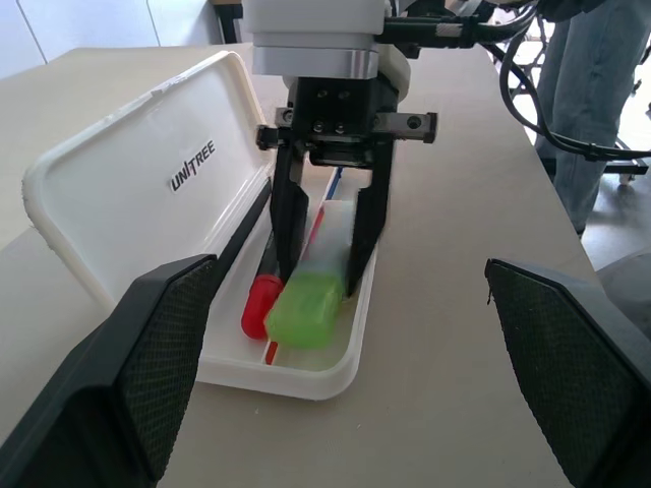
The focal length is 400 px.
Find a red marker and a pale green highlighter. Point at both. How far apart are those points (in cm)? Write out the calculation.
Red marker: at (260, 303), depth: about 19.0 cm
Pale green highlighter: at (303, 309), depth: about 17.8 cm
Difference across the image: about 2.1 cm
Depth difference = 19.0 - 17.8 = 1.2 cm
Total distance = sqrt(difference across the image^2 + depth difference^2) = sqrt(2.1^2 + 1.2^2) = 2.4 cm
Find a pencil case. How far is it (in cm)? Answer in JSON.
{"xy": [132, 182], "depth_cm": 17.7}
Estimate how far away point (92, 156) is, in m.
0.155
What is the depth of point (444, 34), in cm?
14.8
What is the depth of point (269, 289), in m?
0.196
